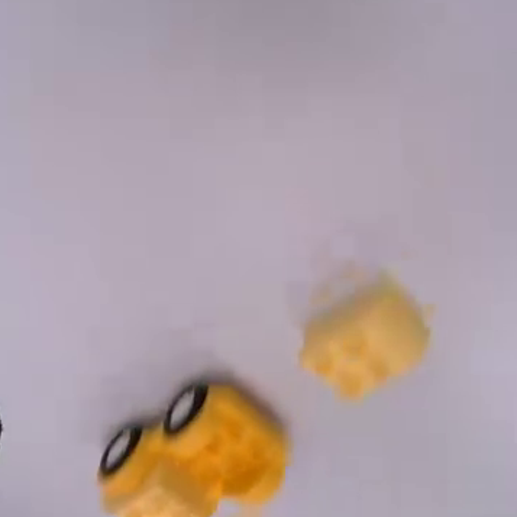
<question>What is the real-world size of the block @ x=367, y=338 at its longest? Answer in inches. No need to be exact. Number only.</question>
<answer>2</answer>
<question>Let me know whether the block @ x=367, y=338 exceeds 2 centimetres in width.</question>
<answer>yes</answer>
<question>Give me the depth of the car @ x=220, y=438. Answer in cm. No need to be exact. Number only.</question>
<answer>26</answer>
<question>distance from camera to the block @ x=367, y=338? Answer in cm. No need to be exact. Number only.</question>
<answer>24</answer>
